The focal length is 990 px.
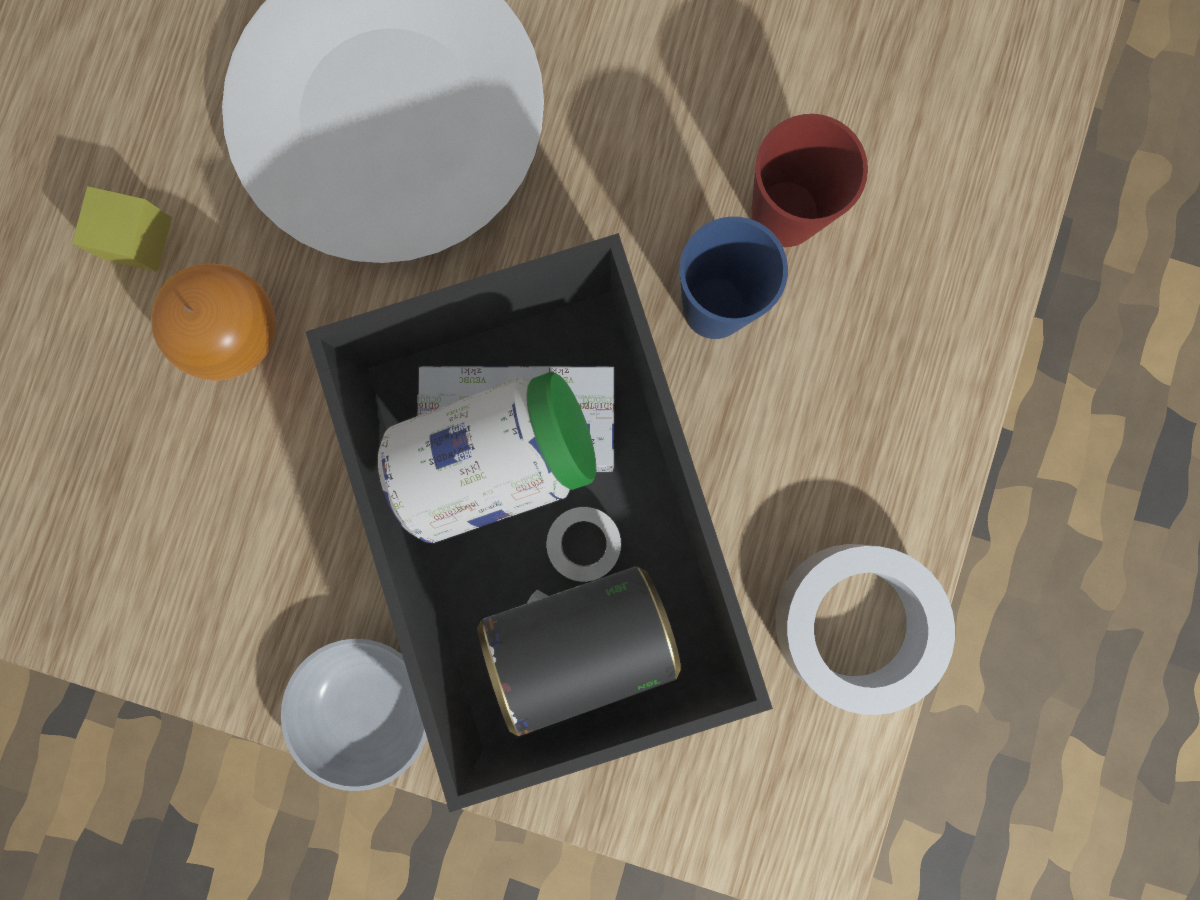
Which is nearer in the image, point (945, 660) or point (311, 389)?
point (945, 660)

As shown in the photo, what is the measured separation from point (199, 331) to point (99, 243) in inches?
4.43

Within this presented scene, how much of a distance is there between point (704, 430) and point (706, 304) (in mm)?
92

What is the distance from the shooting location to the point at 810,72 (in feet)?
2.395

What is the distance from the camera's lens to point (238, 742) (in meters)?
1.321

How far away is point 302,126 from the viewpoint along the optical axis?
2.386ft

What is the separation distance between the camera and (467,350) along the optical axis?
0.716 m

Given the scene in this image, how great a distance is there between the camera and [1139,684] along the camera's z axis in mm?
1313

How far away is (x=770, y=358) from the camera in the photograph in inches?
28.18

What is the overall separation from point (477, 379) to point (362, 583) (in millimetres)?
182

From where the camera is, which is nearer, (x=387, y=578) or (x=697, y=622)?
(x=387, y=578)

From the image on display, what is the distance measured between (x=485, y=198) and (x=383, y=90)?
117 mm

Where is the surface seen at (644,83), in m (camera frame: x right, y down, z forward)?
(0.033, -0.272, 0.731)

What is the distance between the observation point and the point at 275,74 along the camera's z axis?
722 mm

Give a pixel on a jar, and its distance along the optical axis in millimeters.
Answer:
(486, 457), 549 millimeters

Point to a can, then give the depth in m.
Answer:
[578,650], 0.576 m

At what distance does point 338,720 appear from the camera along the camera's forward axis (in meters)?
0.698

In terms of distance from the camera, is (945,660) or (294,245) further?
(294,245)

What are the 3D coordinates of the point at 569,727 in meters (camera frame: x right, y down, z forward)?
(-0.021, 0.191, 0.677)
